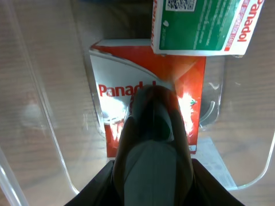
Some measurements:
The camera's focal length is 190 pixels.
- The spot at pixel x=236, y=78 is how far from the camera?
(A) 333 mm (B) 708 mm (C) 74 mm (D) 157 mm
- (D)
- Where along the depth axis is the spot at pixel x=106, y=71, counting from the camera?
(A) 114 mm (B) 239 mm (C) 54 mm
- (A)
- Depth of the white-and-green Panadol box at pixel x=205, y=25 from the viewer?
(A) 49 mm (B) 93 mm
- (B)
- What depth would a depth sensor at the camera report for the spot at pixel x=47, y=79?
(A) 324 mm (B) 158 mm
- (B)
